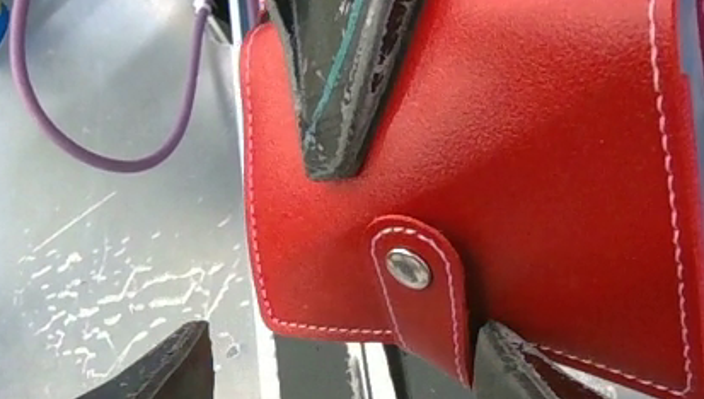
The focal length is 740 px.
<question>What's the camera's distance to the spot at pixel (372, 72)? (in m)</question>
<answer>The depth is 0.129 m.</answer>
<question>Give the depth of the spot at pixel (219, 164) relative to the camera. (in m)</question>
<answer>The camera is 0.455 m from the spot at pixel (219, 164).</answer>
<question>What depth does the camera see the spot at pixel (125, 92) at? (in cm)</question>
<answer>Close to 55.0 cm.</answer>
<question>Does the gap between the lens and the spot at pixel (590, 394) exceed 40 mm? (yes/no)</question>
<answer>Yes.</answer>
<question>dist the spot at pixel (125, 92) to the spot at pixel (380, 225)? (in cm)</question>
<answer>About 45.2 cm, straight-line.</answer>
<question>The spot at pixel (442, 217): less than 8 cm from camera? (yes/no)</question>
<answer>No.</answer>
